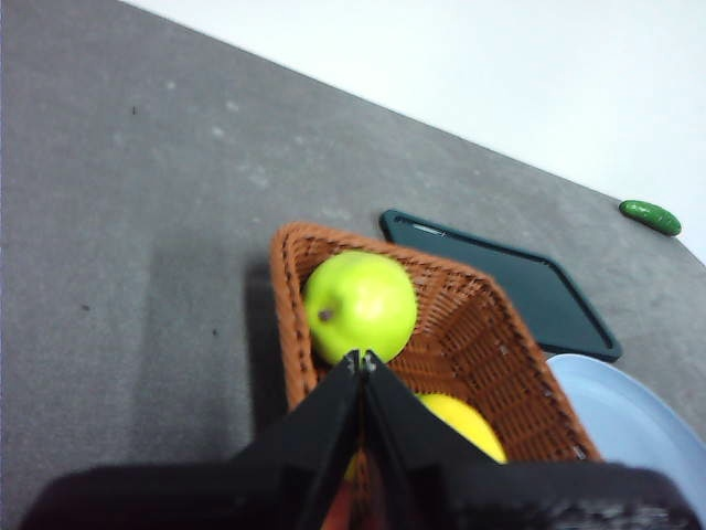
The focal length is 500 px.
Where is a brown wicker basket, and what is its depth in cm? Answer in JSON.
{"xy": [471, 350], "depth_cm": 38.0}
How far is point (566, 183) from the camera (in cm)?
100.1
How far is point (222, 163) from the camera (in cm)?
46.3
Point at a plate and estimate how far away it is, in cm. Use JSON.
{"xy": [635, 431], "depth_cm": 45.3}
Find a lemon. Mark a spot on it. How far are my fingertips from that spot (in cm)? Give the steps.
Where the fingertips would meet: at (360, 366), depth ≈ 13.3 cm
Lemon: at (449, 409), depth ≈ 26.7 cm
Ahead = object depth - fingertip depth = 26.7 - 13.3 = 13.4 cm
Right of the fingertips ≈ 4.7 cm
Down from the fingertips ≈ 5.0 cm
Distance = √(ahead² + right² + down²) = √(13.4² + 4.7² + 5.0²) = 15.1 cm
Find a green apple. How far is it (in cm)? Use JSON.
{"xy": [359, 295], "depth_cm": 27.6}
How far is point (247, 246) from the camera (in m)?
0.389
